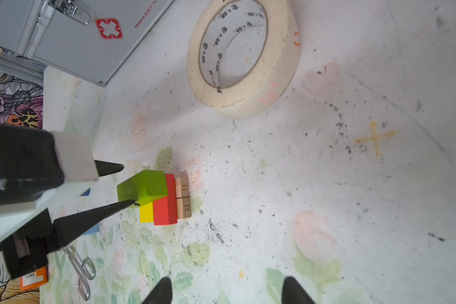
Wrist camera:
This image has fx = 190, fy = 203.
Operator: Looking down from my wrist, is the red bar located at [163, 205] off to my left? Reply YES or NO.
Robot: YES
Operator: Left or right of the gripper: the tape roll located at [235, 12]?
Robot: Right
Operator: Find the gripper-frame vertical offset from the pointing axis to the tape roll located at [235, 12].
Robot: 139 millimeters up
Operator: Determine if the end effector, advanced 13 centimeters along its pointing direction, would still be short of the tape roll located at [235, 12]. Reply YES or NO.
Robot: YES
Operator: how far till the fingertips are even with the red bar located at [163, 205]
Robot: Approx. 142 millimeters
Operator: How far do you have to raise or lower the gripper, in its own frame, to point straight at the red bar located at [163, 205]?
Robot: 53 millimeters down
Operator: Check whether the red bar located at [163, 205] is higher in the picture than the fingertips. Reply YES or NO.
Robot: YES
